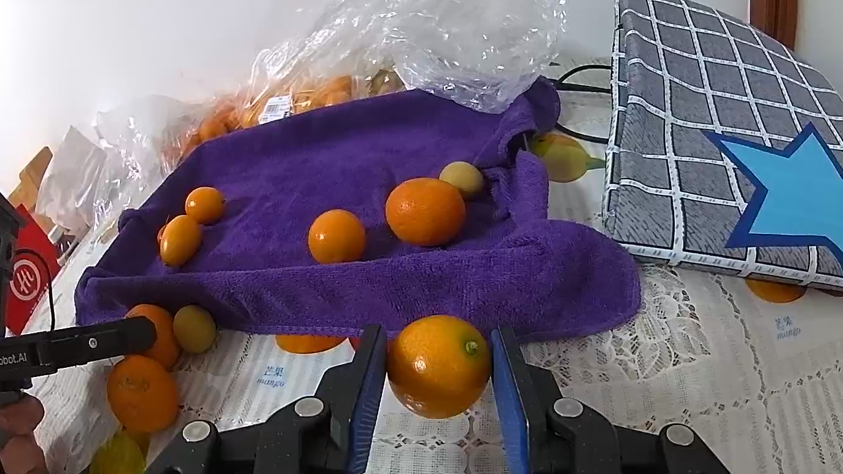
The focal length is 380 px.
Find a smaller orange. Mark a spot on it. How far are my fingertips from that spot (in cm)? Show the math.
Where the fingertips would meet: pixel (440, 343), depth ~ 12.9 cm
Smaller orange: pixel (337, 236), depth ~ 18.9 cm
Forward = object depth - fingertip depth = 18.9 - 12.9 = 6.0 cm
Right of the fingertips ~ -5.2 cm
Down from the fingertips ~ -3.8 cm
Straight-line distance = sqrt(forward**2 + right**2 + down**2) = sqrt(6.0**2 + (-5.2)**2 + (-3.8)**2) = 8.8 cm
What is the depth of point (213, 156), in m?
0.344
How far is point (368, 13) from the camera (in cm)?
37.2
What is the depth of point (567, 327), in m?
0.147
